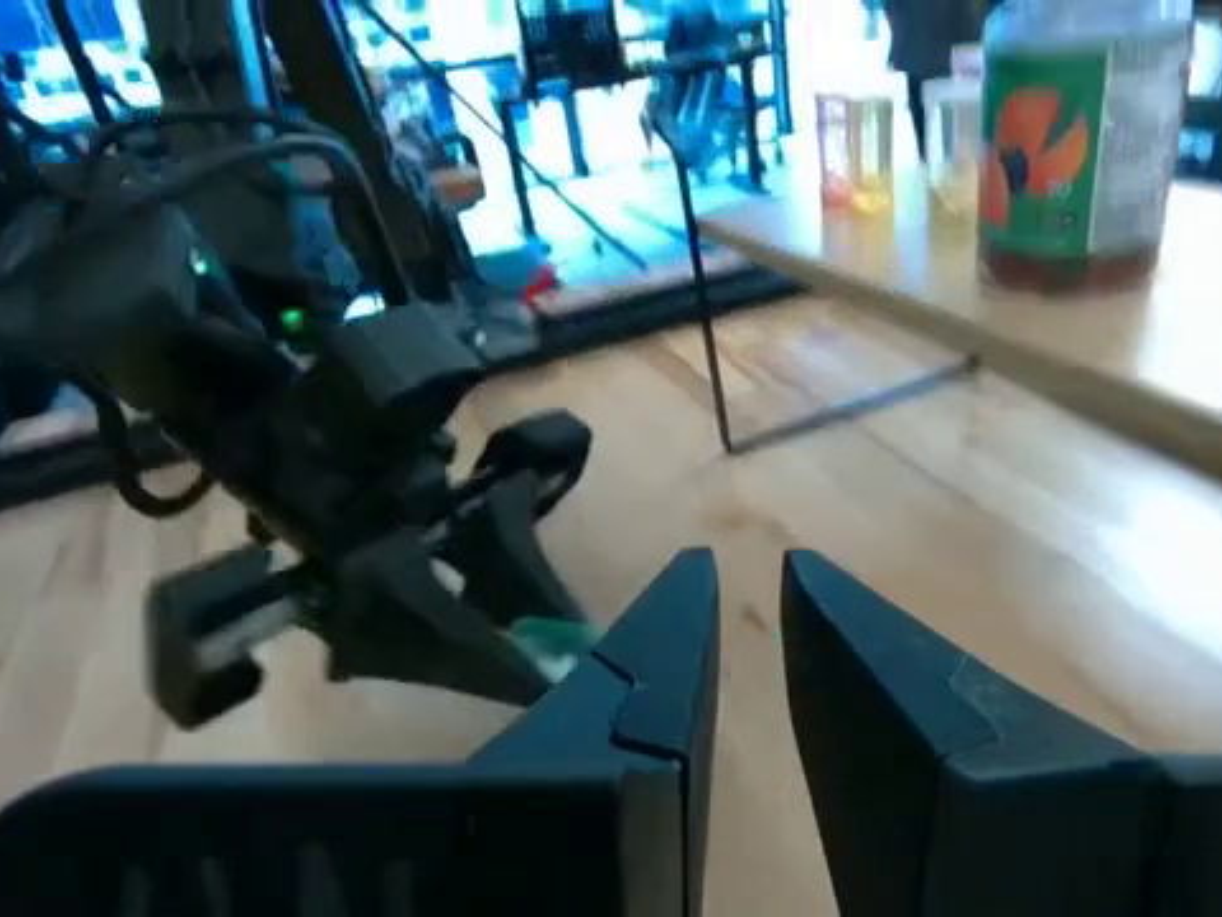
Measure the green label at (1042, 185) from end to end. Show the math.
Real span ≈ 6.4 cm
Endpoints: (1040, 256), (1046, 55)
Apparent span = √((1046 − 1040)² + (256 − 55)²) = 201 px
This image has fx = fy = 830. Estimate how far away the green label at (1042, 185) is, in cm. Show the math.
Depth = focal length × real span / apparent span = 830 × 6.4 / 201 = 26.4 cm
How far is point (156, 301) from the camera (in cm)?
25.3
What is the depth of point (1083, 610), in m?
0.360
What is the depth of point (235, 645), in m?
0.250
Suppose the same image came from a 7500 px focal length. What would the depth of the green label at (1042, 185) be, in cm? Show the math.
Depth = focal length × real span / apparent span = 7500 × 6.4 / 201 = 238.8 cm
